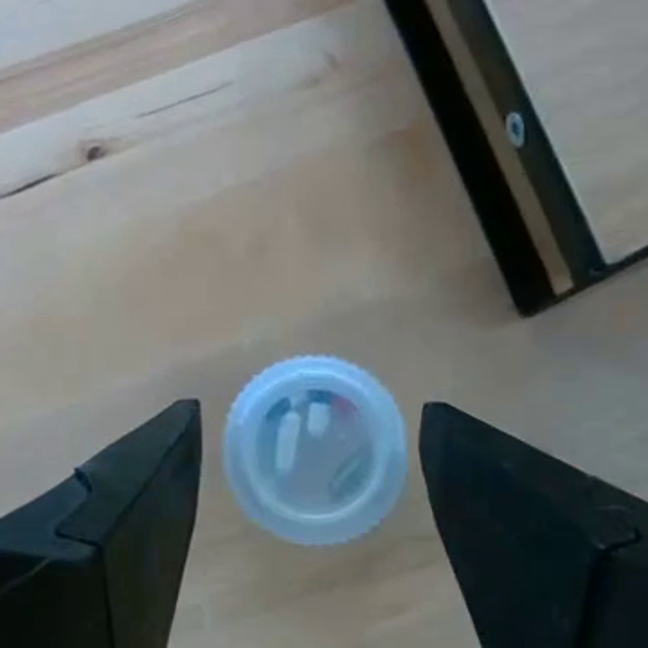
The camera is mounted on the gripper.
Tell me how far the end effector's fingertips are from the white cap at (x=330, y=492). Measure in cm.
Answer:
1.3 cm.
